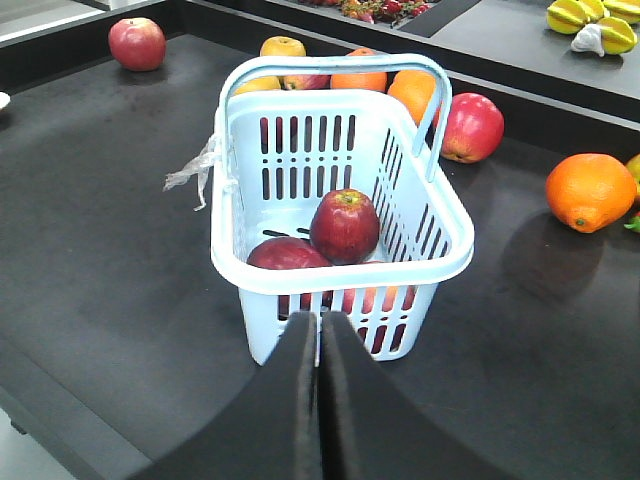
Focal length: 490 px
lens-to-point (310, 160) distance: 57.3 centimetres
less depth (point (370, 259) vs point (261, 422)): Point (261, 422)
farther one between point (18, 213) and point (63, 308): Point (18, 213)
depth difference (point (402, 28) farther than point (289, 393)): 91.6 centimetres
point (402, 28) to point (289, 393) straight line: 102.7 centimetres
